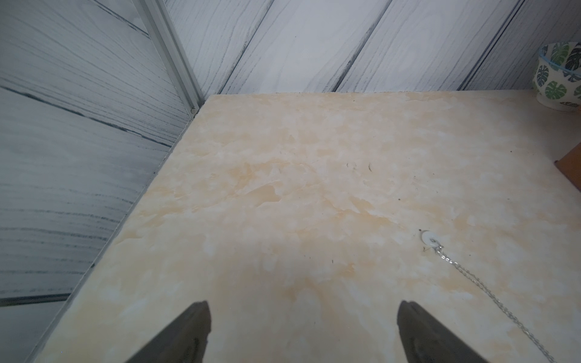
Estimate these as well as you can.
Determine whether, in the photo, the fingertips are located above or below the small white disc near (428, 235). below
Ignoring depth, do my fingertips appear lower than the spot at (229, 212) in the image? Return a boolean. true
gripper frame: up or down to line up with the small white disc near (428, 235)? down
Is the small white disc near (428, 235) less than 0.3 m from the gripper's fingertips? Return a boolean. true
